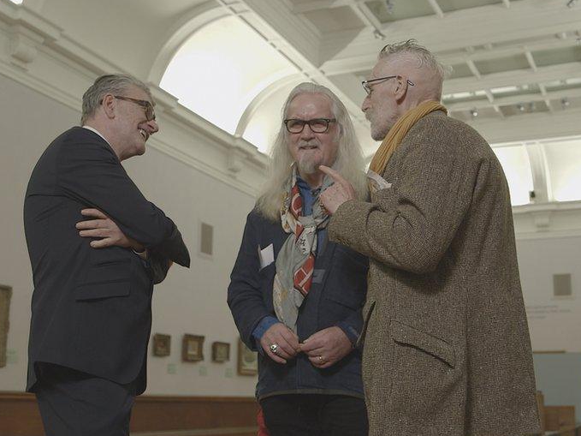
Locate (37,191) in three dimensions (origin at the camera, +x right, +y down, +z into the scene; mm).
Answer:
(-958, -100, 3188)

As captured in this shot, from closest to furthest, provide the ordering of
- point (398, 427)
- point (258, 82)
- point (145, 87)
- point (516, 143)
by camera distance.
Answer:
point (398, 427), point (145, 87), point (258, 82), point (516, 143)

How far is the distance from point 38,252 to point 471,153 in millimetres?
1591

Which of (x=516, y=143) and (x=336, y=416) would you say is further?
(x=516, y=143)

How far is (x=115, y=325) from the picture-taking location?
298 cm

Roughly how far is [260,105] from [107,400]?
14.3m

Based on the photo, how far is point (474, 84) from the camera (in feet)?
57.0

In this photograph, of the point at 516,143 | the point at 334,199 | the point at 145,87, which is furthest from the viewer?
the point at 516,143

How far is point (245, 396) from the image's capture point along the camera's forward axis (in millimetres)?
16278

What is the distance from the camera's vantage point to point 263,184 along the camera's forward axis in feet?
12.6

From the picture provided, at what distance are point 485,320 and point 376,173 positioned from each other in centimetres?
62

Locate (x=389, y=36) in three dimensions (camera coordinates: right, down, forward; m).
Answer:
(1.75, -3.20, 14.93)

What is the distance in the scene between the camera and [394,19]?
14939 mm

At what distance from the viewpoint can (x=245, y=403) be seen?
1604 cm

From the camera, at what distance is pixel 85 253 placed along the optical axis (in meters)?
3.04

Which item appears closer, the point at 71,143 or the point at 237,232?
the point at 71,143

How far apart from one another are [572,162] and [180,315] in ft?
39.0

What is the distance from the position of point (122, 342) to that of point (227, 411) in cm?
1282

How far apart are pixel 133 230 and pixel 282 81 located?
44.4 ft

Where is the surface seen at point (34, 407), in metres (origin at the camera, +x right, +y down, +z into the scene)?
(-3.24, 2.39, 10.69)

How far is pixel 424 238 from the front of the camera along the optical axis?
253 cm

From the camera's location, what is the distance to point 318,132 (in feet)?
11.7

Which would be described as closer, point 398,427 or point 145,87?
point 398,427
